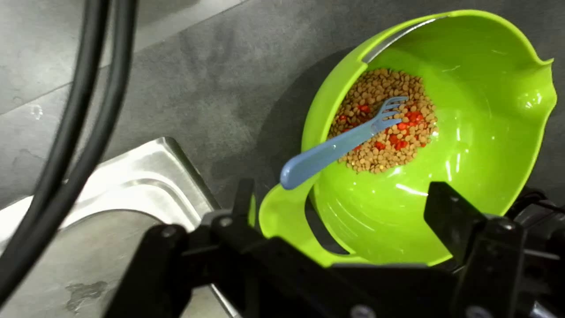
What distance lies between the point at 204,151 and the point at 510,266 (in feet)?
0.711

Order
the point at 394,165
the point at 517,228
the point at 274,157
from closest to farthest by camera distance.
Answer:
the point at 517,228 → the point at 274,157 → the point at 394,165

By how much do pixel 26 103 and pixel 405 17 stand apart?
0.967 ft

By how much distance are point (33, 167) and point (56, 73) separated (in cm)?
6.8

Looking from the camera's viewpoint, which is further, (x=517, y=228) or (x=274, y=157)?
(x=274, y=157)

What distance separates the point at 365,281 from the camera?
0.288ft

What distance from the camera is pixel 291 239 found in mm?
210

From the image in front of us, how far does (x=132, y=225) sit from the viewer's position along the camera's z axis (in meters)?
0.259

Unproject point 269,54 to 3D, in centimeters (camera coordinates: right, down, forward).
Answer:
(-1.0, -8.2, 25.4)

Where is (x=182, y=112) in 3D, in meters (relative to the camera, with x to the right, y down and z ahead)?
(-0.076, -0.035, 0.246)

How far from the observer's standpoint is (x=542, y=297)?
0.373ft

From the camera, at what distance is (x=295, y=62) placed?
0.860 feet

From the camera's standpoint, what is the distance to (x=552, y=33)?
0.334 meters

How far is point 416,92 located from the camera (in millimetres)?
286

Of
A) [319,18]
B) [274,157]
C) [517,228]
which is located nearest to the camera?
[517,228]

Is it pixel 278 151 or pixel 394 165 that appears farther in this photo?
pixel 394 165

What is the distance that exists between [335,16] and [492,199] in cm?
19.7

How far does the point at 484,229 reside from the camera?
11.4 centimetres

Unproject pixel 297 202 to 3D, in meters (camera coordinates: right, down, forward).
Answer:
(0.009, 0.027, 0.202)

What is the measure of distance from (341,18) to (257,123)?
0.109 metres

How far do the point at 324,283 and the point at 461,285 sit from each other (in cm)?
3.2

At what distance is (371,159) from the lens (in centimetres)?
29.5
